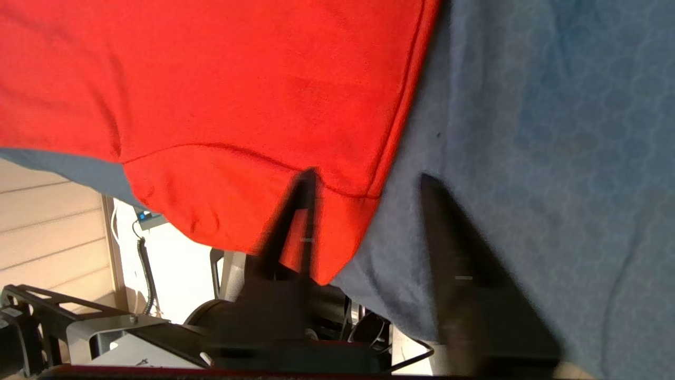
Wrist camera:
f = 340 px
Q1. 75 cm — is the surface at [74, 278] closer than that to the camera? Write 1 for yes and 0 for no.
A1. 0

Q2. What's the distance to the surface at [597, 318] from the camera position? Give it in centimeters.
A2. About 12.8 cm.

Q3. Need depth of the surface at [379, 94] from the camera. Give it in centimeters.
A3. About 14.2 cm.

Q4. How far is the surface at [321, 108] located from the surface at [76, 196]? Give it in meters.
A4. About 1.552 m.

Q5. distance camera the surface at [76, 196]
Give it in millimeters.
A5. About 1326 mm.

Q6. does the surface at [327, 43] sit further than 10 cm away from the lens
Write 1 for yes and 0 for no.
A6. 1

